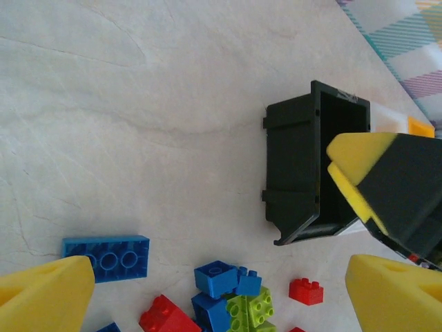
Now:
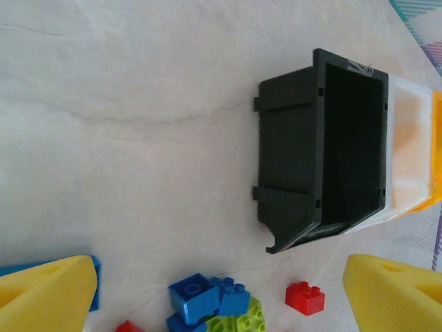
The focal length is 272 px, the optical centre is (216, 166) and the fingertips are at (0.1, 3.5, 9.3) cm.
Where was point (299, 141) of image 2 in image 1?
[300, 151]
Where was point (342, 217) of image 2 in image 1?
[336, 219]
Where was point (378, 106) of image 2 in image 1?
[362, 127]
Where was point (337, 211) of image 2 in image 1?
[332, 213]
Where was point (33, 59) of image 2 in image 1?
[106, 82]
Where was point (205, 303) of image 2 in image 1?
[226, 281]
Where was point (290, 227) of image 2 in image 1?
[293, 221]
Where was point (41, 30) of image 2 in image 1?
[113, 62]
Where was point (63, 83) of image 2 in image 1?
[125, 100]
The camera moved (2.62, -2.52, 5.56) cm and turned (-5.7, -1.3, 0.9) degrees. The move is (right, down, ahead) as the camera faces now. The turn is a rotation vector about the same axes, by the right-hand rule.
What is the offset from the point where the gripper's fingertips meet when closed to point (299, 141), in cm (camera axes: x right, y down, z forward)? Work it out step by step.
Match in image 1: (300, 151)
Lens distortion: small
With the camera's turn undone = (300, 151) rotated by (5.7, 1.3, -0.9) degrees = (307, 122)
Shift in y = 122 - 141 = -19 px
Pixels from centre = 122 - 166 = -44 px
Depth = (focal length * move down - pixels from centre * move ahead) / shift = (272 * (-2.52) - (-44) * 5.56) / (-19) = (-685.44 - (-244.64)) / (-19) = -440.8 / (-19) = 23.2 cm
Right of the camera = (x - centre x) * depth / focal length = (299 - 216) * 23.2 / 272 = 7.1 cm
Down from the camera = (y - centre y) * depth / focal length = (141 - 166) * 23.2 / 272 = -2.1 cm
Offset = (right, down, depth) - fingertips = (7.1, -2.1, 23.2) - (0.1, 3.5, 9.3) = (7.0, -5.6, 13.9) cm
Between the fingers? no
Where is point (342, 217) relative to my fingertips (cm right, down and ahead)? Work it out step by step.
Match in image 1: (336, 219)
Lens distortion: small
With the camera's turn undone = (336, 219) rotated by (5.7, 1.3, -0.9) degrees = (342, 190)
Shift in y = 190 - 217 = -27 px
Pixels from centre = 190 - 166 = 24 px
Depth = (focal length * move down - pixels from centre * move ahead) / shift = (272 * (-2.52) - 24 * 5.56) / (-27) = (-685.44 - 133.44) / (-27) = -818.88 / (-27) = 30.3 cm
Right of the camera = (x - centre x) * depth / focal length = (342 - 216) * 30.3 / 272 = 14.0 cm
Down from the camera = (y - centre y) * depth / focal length = (217 - 166) * 30.3 / 272 = 5.7 cm
Offset = (right, down, depth) - fingertips = (14.0, 5.7, 30.3) - (0.1, 3.5, 9.3) = (13.9, 2.2, 21.0) cm
Between the fingers? no
